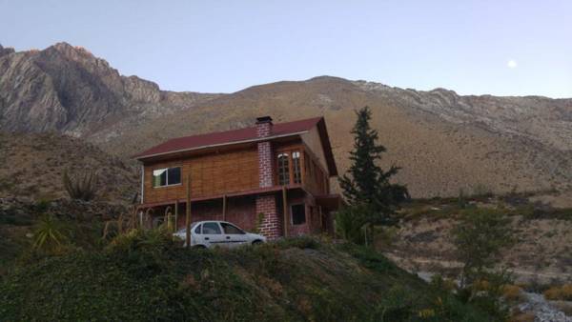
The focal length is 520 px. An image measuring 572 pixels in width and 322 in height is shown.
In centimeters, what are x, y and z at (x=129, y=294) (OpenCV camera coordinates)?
(-238, 203, 783)

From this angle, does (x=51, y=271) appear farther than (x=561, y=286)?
No

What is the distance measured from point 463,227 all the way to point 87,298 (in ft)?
64.4

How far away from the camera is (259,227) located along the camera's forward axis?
23.8m

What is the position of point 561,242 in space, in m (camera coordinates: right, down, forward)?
(19.97, 5.92, 37.50)

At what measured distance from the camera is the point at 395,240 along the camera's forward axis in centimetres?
4344

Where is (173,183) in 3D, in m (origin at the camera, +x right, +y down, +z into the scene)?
(-5.84, 1.17, 26.92)

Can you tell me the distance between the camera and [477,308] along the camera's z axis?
56.7 feet

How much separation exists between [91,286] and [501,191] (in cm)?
7138

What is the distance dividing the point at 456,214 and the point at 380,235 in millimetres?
9602

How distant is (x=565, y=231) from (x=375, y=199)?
14628mm

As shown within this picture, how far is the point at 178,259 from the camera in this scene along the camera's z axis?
9.25m

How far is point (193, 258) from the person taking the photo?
31.4 ft

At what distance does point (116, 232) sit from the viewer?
1083 centimetres

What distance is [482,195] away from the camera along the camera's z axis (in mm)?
63062

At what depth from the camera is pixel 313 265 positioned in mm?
13023

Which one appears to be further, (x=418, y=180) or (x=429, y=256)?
(x=418, y=180)

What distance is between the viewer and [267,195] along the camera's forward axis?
24.6m

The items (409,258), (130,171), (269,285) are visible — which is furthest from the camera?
(130,171)

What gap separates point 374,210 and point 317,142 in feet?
28.7

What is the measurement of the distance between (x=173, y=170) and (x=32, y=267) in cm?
1892

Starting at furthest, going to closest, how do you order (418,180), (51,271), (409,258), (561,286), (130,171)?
(418,180), (130,171), (409,258), (561,286), (51,271)
